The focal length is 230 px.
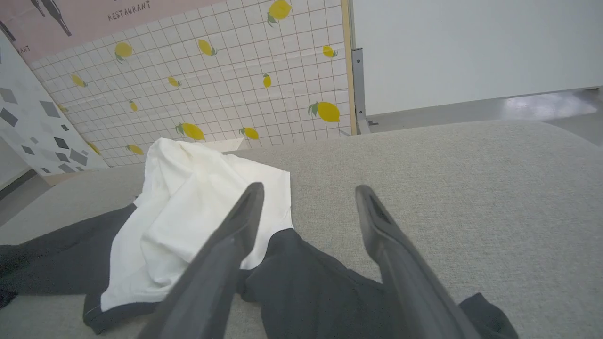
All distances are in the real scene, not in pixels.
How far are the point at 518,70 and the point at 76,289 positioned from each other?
1.310 metres

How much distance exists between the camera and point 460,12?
742 millimetres

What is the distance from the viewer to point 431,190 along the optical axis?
0.869 feet

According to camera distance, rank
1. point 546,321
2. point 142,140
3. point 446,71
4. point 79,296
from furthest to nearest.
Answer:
1. point 142,140
2. point 446,71
3. point 79,296
4. point 546,321

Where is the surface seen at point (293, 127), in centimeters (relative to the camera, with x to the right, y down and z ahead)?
(-2.2, -15.4, 88.2)

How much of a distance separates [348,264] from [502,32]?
1020mm

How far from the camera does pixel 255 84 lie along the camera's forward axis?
0.798m

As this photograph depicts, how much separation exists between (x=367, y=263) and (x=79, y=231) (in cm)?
37.5

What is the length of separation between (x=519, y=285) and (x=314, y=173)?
23.1 cm

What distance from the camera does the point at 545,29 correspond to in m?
0.733

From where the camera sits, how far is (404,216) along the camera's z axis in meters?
0.244

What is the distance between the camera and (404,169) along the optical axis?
29.9 cm

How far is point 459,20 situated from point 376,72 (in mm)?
307

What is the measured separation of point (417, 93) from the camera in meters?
0.916

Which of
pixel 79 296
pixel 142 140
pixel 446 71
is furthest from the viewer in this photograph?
pixel 142 140

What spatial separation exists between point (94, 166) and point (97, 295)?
3.940 ft

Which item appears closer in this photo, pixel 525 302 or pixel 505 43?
pixel 525 302

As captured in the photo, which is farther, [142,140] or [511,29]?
[142,140]

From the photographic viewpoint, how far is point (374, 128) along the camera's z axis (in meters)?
1.020

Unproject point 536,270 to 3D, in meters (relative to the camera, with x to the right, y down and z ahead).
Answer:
(0.198, 0.085, 0.182)

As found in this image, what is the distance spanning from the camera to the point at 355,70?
0.857 m

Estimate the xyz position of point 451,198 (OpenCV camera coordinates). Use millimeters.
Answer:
(169, 33, 252)

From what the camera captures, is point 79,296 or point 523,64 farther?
point 523,64
